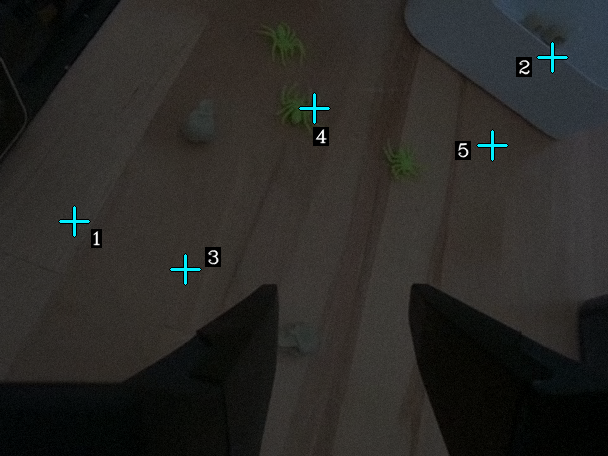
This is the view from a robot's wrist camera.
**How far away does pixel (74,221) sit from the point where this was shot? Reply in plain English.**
The depth is 181mm.

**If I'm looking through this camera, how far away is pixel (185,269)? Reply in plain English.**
The camera is 194mm from pixel (185,269).

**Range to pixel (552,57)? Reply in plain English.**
284mm, roughly.

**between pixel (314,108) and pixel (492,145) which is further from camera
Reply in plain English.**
Pixel (492,145) is deeper.

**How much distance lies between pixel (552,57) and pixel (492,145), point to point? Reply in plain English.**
Best guess: 69mm.

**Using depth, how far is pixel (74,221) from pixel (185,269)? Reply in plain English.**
It's about 52mm.

